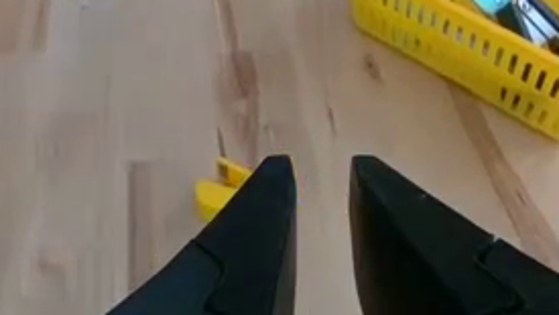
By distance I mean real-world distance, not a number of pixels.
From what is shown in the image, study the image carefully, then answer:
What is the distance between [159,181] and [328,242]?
81mm

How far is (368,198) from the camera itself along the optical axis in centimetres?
9.3

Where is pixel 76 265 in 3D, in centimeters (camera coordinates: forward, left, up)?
(28.0, 8.4, -4.4)

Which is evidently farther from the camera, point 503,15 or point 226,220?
point 503,15

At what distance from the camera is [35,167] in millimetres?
308

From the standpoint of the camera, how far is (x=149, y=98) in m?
0.333

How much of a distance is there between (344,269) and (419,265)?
210 millimetres

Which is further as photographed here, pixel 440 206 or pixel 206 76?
pixel 206 76

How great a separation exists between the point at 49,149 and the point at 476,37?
20.6 cm

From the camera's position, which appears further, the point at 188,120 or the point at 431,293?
the point at 188,120

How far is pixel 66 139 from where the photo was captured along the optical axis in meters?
0.317

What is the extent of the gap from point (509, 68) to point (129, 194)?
0.182 m

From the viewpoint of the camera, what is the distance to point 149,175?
306 millimetres

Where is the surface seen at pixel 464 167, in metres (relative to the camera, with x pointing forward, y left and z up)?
(0.311, -0.086, -0.004)

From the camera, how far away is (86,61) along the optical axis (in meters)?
0.347

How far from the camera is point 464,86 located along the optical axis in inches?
13.36

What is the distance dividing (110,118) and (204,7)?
92 mm

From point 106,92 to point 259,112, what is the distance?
7.9 cm

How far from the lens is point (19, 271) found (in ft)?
0.913

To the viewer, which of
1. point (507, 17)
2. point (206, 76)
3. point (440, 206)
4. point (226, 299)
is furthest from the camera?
point (206, 76)

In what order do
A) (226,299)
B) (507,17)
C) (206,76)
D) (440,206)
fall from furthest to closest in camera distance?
1. (206,76)
2. (507,17)
3. (440,206)
4. (226,299)

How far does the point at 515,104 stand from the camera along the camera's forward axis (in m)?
0.320

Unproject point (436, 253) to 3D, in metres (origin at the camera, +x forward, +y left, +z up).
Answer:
(0.074, -0.017, -0.010)
